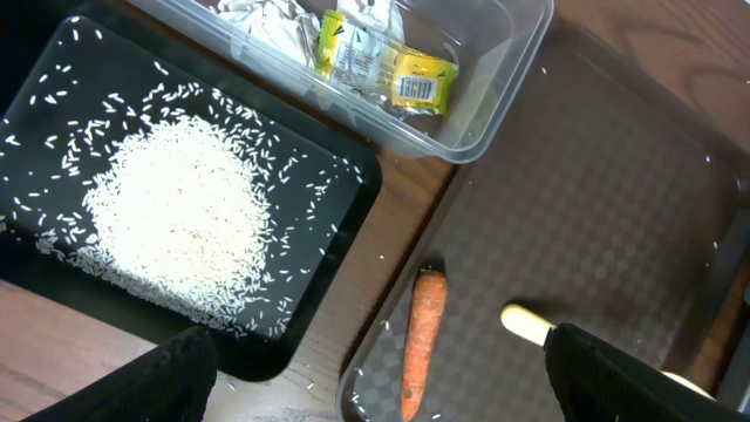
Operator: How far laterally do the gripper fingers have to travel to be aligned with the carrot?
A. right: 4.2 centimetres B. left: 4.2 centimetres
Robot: A.
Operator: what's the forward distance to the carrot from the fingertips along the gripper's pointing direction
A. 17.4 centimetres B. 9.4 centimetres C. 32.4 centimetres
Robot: A.
